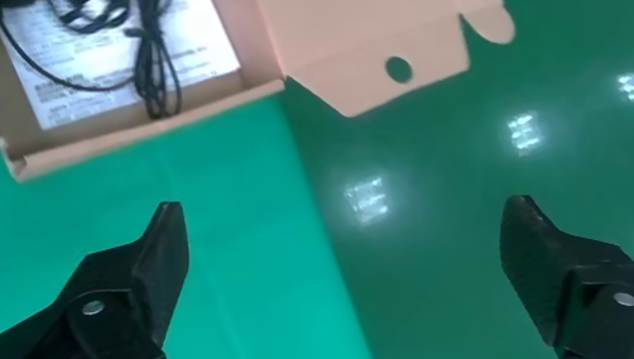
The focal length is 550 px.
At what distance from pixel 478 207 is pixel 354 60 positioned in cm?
22.7

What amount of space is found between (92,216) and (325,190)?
184mm

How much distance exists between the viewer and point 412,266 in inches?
19.67

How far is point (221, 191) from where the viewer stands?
409 mm

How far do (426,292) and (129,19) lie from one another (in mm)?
338

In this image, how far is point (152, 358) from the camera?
0.090 metres

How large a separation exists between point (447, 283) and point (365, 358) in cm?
11.5

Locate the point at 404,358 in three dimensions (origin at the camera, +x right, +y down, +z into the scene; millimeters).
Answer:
(77, 158, 483)

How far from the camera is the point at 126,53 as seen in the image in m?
0.377

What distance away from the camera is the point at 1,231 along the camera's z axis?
330 mm

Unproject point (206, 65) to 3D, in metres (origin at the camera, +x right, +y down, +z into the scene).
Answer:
(-0.082, -0.084, 0.406)

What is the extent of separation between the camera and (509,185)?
583mm

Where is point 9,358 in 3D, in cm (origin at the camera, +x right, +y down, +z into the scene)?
(-5.3, 3.1, 9.3)

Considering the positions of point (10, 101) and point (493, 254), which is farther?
point (493, 254)

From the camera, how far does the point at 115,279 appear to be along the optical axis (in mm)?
113

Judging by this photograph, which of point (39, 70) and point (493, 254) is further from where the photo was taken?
point (493, 254)

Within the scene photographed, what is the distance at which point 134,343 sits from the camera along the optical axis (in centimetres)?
9.3

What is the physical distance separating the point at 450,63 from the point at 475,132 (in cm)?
12.2

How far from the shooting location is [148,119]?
379 mm

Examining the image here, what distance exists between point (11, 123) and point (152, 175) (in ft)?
0.304
